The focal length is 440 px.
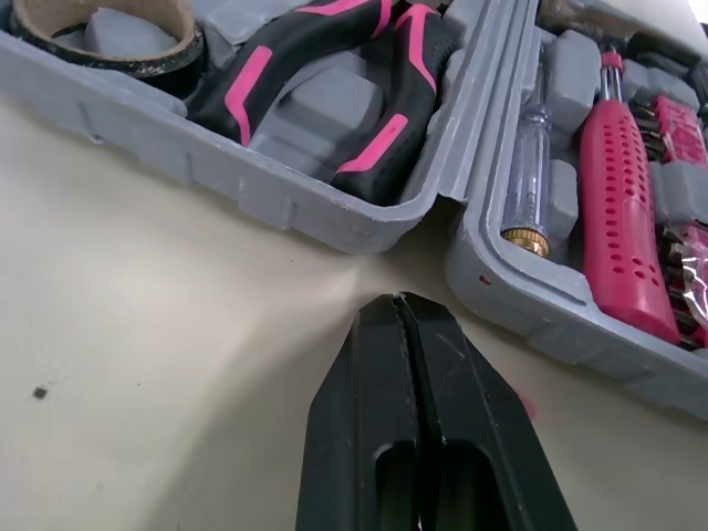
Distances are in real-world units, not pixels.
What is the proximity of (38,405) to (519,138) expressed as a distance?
137 millimetres

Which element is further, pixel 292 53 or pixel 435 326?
pixel 292 53

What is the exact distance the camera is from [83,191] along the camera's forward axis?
0.095 meters

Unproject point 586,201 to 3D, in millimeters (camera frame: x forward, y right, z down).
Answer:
(128, 68, -19)

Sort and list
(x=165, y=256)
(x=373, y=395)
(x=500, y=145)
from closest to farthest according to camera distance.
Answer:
(x=373, y=395)
(x=165, y=256)
(x=500, y=145)

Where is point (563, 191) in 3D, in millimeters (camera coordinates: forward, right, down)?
(128, 61, -22)

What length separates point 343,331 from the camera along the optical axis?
0.096 meters

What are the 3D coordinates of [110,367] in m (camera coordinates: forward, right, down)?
(0.080, -0.046, 0.019)

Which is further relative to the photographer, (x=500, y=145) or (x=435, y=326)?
(x=500, y=145)

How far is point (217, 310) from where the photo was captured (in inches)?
3.60

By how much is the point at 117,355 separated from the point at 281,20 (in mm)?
98

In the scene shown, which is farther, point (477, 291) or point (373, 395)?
point (477, 291)

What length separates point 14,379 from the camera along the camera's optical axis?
7.5 cm

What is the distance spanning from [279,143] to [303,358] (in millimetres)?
59

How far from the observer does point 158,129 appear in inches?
3.53

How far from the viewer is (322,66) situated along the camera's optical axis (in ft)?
0.426

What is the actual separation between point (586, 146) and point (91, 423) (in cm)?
15.5

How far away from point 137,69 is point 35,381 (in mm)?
71

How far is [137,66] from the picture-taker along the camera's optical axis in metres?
0.100

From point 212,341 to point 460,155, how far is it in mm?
74

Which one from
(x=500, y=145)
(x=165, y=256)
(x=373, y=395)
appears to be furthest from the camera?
(x=500, y=145)

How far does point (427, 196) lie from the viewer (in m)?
0.098

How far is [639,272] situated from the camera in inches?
4.19
